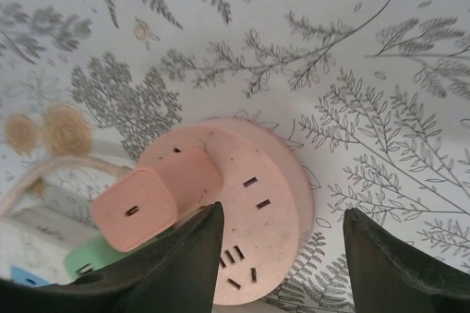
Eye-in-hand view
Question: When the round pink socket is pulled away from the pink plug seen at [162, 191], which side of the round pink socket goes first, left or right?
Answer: right

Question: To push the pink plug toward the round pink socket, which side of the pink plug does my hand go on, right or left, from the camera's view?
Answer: left

